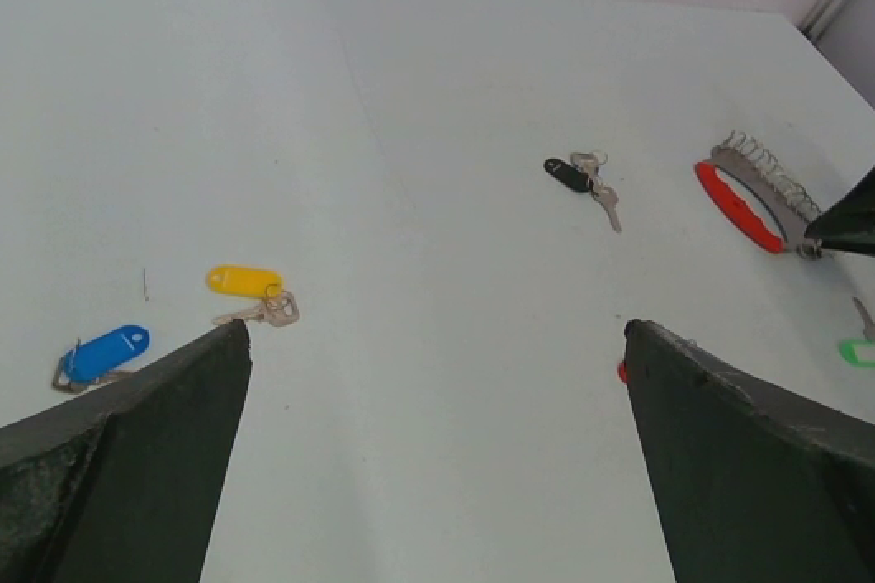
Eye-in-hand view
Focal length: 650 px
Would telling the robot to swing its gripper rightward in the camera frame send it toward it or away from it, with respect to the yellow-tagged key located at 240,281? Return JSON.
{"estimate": "away from it"}
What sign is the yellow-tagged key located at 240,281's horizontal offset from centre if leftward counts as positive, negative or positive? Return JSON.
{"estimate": "positive"}
